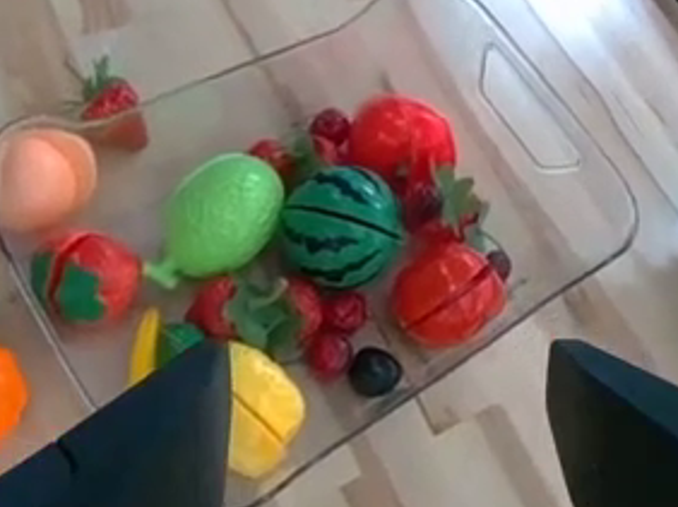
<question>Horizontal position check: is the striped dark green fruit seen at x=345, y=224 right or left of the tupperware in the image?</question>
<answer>left</answer>
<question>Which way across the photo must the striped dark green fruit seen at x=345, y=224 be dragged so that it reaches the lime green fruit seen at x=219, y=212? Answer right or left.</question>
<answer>left</answer>
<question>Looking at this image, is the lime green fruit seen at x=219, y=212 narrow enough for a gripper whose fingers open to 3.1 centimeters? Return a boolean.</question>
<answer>false</answer>
